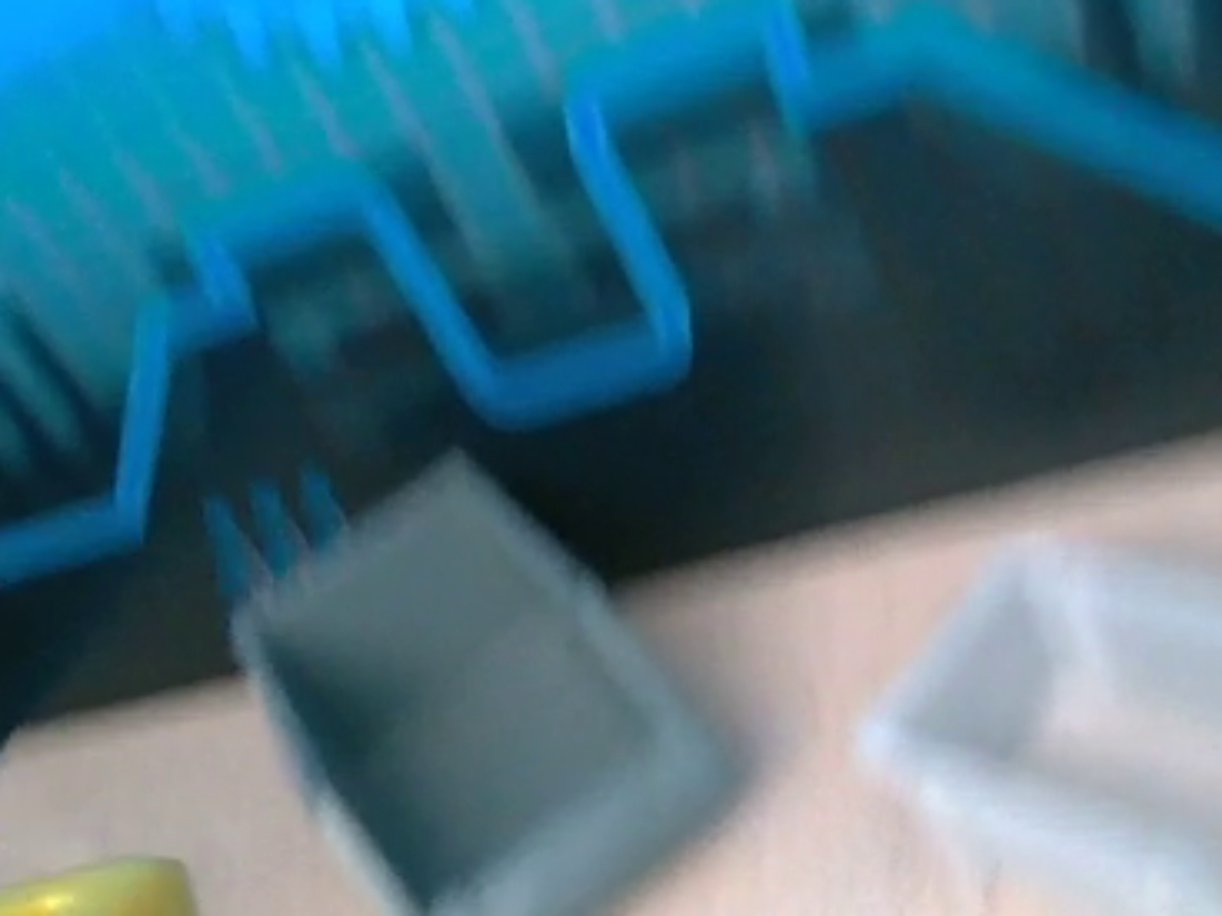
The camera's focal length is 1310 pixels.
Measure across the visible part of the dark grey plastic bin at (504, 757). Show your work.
True size ~ 15.4 cm
Edges: (326, 831), (615, 617)
Apparent size = sqrt((615 - 326)**2 + (831 - 617)**2) = 360 px
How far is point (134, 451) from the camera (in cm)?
76.4
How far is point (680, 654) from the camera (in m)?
0.708
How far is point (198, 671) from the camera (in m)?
0.871
